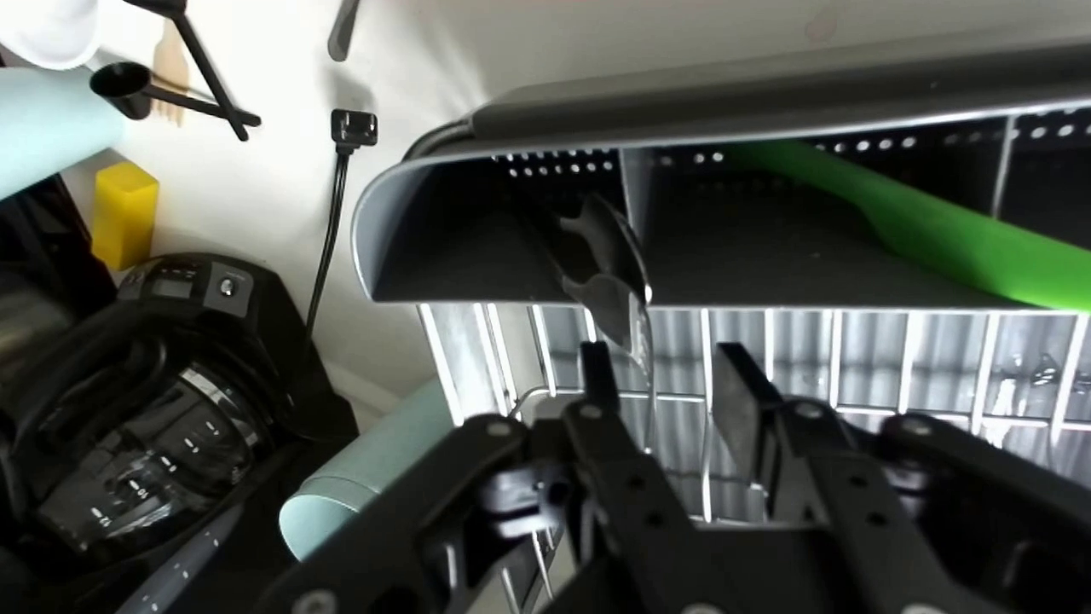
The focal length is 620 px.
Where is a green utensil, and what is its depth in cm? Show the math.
Location: (938, 225)
Edge pixels: (903, 255), (926, 193)
Apparent size = sqrt((926 - 903)**2 + (255 - 193)**2) = 66 px
Physical size ~ 1.9 cm
Distance from the camera = focal length * physical size / apparent size = 620 * 1.9 / 66 = 17.8 cm
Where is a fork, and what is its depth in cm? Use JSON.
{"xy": [609, 308], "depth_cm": 19.7}
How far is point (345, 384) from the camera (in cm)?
50.6
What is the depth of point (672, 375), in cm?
35.3
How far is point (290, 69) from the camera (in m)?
0.378
